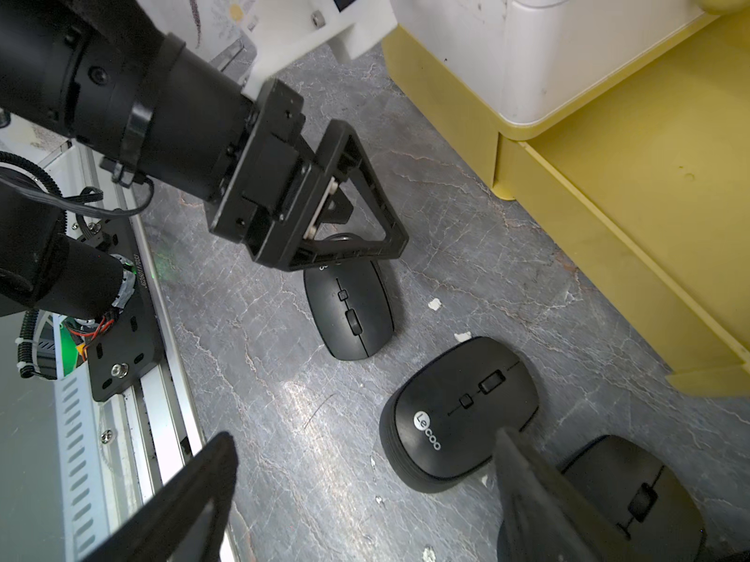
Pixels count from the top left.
lateral gap from the gripper to the black oval mouse marked Lecoo = right 5.4 cm
the black oval mouse marked Lecoo along-axis offset from the fingertips = 6.3 cm
